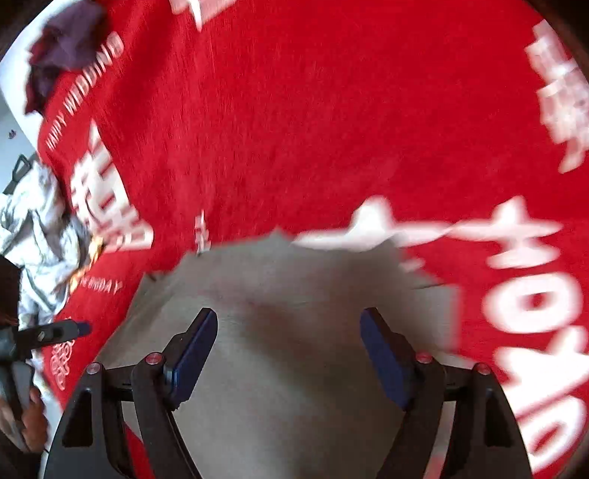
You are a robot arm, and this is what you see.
> farther from camera: the spot at pixel (118, 260) than the spot at pixel (257, 123)? (Y/N)
Y.
> Which one is more distant from the lens: the spot at pixel (241, 108) or the spot at pixel (210, 223)?
That would be the spot at pixel (210, 223).
> Estimate the distance from the camera to the spot at pixel (192, 194). A rough figure will do.
Estimated at 13 inches.
> Roughly how far is the spot at pixel (210, 223) from the spot at pixel (454, 214) in the actual scene? A rough figure will do.
Approximately 13 inches.
> what is distance of the spot at pixel (454, 214) to the camera
A rough figure will do.
Looks like 9 inches.
